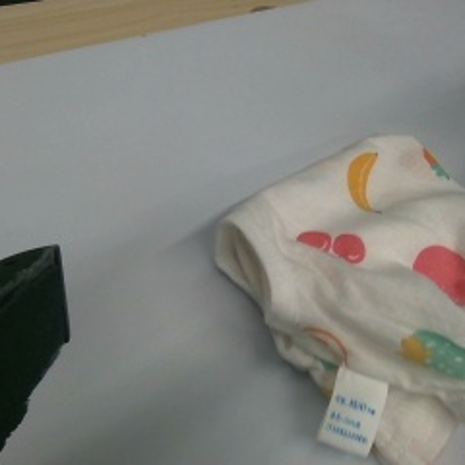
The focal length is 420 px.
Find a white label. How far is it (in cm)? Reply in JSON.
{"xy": [349, 423], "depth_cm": 15.4}
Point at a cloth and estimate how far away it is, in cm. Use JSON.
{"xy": [355, 247], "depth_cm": 18.6}
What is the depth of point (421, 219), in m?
0.206
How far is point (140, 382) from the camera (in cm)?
15.8
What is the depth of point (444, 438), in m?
0.164
